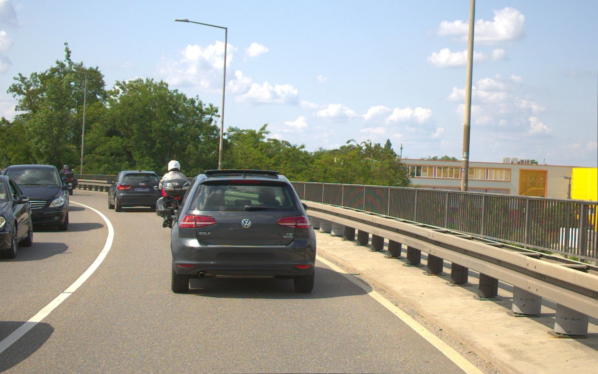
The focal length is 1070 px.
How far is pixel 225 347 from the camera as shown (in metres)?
9.20

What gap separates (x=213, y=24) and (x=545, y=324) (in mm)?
43699

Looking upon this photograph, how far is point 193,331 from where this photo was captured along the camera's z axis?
10.1 m

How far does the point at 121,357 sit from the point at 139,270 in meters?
7.23

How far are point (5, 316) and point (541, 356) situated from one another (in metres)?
5.51

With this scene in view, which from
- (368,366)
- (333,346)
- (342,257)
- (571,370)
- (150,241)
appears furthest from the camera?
(150,241)

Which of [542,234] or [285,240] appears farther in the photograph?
[542,234]

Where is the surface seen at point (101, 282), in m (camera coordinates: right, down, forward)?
(-2.60, 1.31, 14.18)

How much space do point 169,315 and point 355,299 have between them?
101 inches

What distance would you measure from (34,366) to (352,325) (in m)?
3.50

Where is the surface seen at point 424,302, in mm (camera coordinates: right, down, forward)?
(1424, 1329, 11937)

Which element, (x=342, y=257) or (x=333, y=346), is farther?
(x=342, y=257)

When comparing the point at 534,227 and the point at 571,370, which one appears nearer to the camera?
the point at 571,370

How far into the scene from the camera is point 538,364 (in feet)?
26.5

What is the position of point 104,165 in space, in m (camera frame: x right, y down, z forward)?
(-14.09, -1.30, 78.26)

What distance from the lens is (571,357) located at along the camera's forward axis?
8.40 metres

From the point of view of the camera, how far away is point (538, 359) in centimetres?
833

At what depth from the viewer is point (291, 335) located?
9840mm

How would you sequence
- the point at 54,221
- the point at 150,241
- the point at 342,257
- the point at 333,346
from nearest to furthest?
the point at 333,346 → the point at 342,257 → the point at 150,241 → the point at 54,221

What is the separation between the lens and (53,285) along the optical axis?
13866 millimetres

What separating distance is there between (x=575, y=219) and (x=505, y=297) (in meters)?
5.59

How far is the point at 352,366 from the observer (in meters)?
8.39

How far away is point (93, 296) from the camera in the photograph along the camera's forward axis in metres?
12.8
